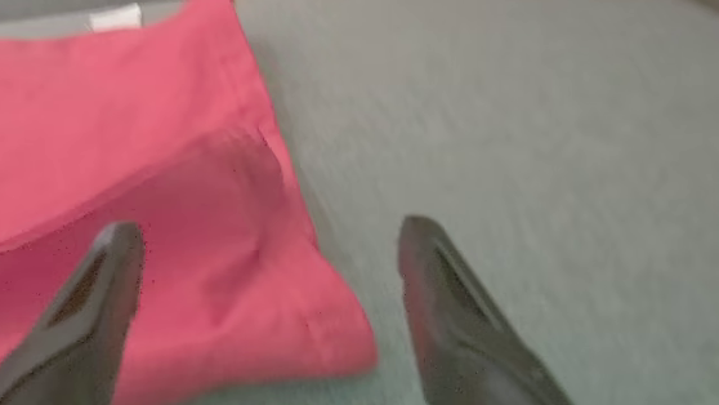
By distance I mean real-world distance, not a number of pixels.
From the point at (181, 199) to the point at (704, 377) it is 160mm.
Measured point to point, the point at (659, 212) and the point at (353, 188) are 111mm apart.
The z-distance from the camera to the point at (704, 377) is 199mm.
